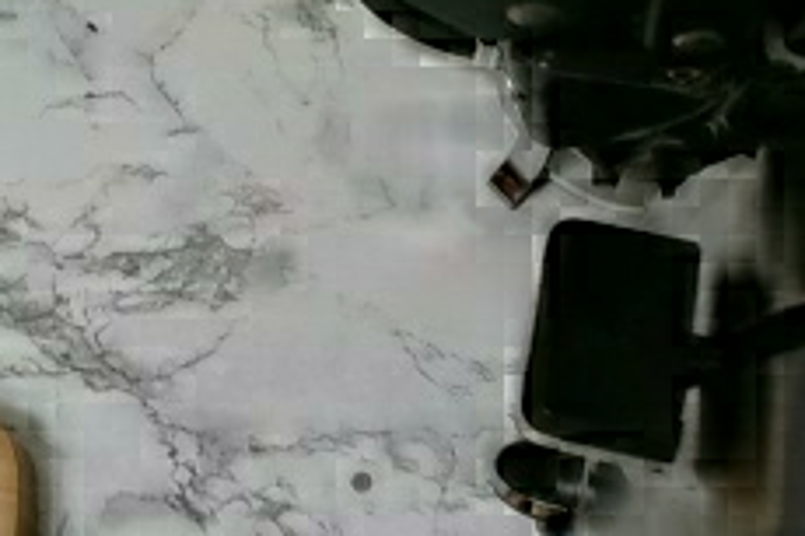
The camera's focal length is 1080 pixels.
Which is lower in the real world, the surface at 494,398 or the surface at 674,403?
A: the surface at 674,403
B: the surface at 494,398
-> B
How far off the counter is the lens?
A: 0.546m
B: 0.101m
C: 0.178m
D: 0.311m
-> D
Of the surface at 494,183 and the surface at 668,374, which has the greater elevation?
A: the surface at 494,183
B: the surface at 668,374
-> B
